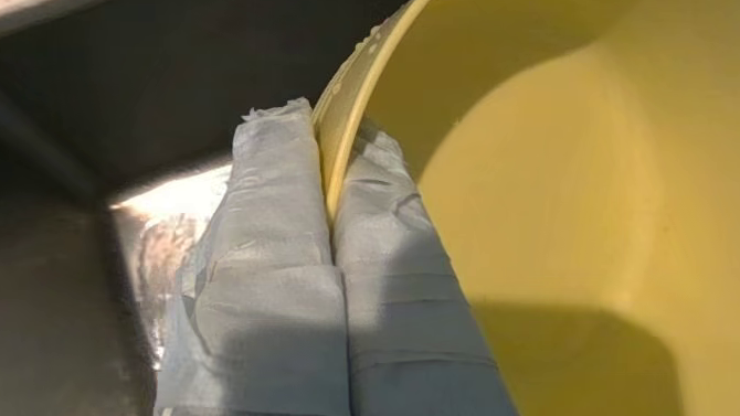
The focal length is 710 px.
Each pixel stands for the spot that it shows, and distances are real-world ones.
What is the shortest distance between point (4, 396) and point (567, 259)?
22.0cm

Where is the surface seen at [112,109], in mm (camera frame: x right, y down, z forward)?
(-148, -56, 388)

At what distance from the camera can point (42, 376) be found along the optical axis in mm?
311

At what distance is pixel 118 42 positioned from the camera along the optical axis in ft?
1.098

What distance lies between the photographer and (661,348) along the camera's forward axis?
0.203 meters

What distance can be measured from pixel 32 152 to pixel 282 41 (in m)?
0.154

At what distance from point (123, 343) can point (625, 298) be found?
32.3 centimetres

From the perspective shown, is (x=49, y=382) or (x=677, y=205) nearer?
(x=677, y=205)

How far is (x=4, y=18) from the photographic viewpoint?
292 mm

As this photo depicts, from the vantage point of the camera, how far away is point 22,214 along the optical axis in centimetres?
34.2

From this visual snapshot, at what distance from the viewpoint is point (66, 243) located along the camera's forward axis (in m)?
0.390

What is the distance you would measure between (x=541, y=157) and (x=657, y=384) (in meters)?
0.065

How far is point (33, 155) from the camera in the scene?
376 mm

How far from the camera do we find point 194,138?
454mm

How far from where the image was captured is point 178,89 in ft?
1.296

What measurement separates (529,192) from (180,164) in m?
0.331

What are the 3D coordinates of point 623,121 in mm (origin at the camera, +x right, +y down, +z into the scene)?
(67, -24, 204)

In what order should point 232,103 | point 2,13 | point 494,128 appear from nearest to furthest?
point 494,128
point 2,13
point 232,103

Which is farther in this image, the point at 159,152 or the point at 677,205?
the point at 159,152

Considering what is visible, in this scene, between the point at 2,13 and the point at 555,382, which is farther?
the point at 2,13

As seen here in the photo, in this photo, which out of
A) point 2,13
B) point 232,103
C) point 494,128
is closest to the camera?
point 494,128

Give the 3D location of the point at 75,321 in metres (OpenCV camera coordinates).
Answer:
(-0.160, 0.062, 0.371)

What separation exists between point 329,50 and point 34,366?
0.236m
